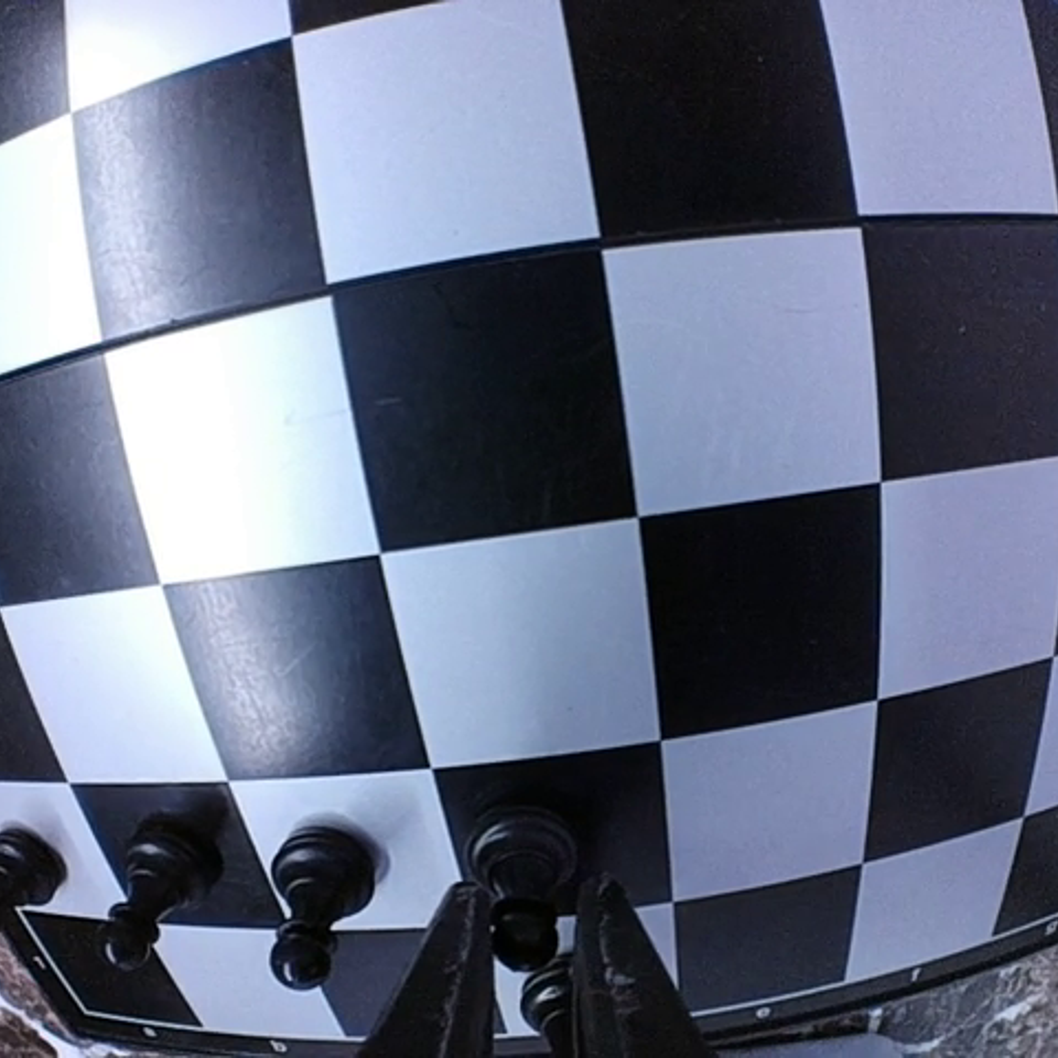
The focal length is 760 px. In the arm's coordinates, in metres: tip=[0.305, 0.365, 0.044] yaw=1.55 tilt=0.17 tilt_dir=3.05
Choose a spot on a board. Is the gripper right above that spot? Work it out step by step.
Board: pixel (508, 441)
Spot straight below the gripper: (533, 859)
Error right in the picture ≈ -0.002 m
Error up in the picture ≈ 0.062 m
Picture right, in the arm's axes = (cos(yaw), sin(yaw)) = (cos(1.55), sin(1.55)) = (0.021, 1.000)
Picture up, in the arm's axes = (-sin(yaw), cos(yaw)) = (-1.000, 0.021)
Move = error right * picture right + error up * picture up = -0.002 * (0.021, 1.000) + 0.062 * (-1.000, 0.021) = (-0.062, -0.001) m
New position = tip + move = (0.305, 0.365) + (-0.062, -0.001) = (0.243, 0.364) m
Distance to move = sqrt((-0.062)^2 + (-0.001)^2) = 0.062 m
Lined up (within 0.02 m)? 0.062 >= 0.02, so no
